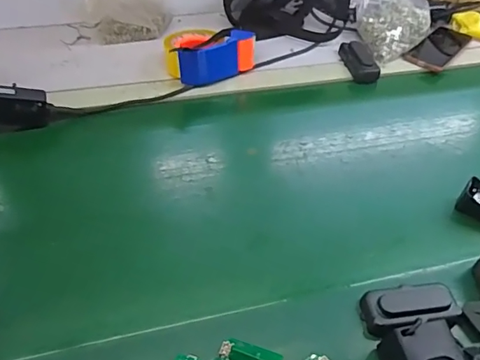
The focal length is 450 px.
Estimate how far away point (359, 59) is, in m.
0.830
